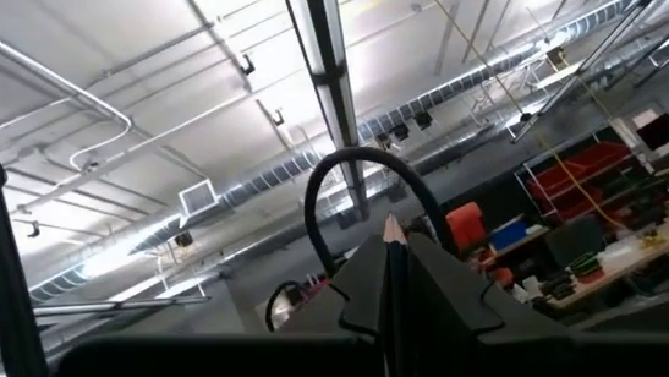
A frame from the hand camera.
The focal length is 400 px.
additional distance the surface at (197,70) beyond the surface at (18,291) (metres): 2.08
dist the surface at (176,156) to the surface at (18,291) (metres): 2.93
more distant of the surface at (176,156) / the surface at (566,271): surface at (176,156)
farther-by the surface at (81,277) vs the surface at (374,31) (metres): 0.76
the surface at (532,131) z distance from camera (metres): 4.46
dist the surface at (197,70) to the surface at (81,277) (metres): 2.49
